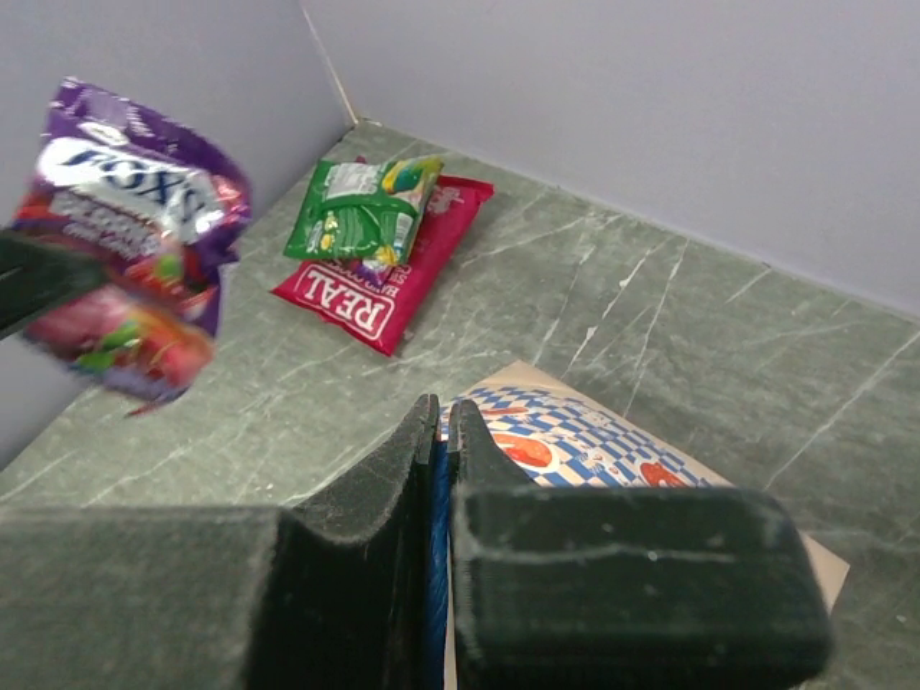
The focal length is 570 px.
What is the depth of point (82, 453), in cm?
66.2
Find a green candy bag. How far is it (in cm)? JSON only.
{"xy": [362, 209], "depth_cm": 63.8}
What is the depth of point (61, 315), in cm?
27.7
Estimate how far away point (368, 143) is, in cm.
85.4
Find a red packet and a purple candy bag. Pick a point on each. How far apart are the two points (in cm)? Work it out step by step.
Red packet: at (375, 315), depth ≈ 63.0 cm
Purple candy bag: at (130, 190), depth ≈ 27.8 cm
Difference in the image plane ≈ 7.9 cm
Depth difference = 63.0 − 27.8 = 35.2 cm
Distance = √(difference in the image plane² + depth difference²) = √(7.9² + 35.2²) = 36.1 cm
